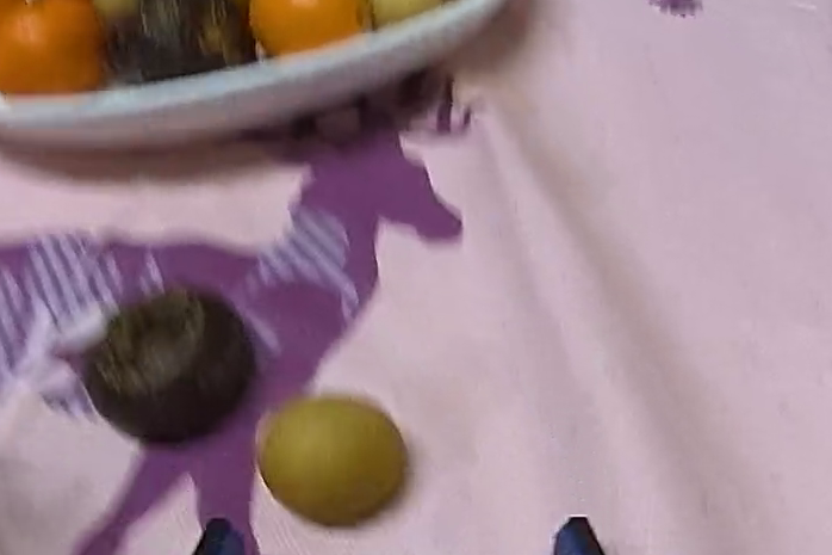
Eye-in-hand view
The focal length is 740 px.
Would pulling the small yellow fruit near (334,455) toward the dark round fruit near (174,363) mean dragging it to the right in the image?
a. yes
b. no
b
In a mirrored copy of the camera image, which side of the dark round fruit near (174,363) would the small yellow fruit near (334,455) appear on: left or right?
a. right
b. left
b
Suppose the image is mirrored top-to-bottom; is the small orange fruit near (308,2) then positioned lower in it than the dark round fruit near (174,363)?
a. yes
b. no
a
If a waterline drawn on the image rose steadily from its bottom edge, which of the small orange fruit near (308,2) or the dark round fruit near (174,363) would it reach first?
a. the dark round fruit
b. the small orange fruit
a
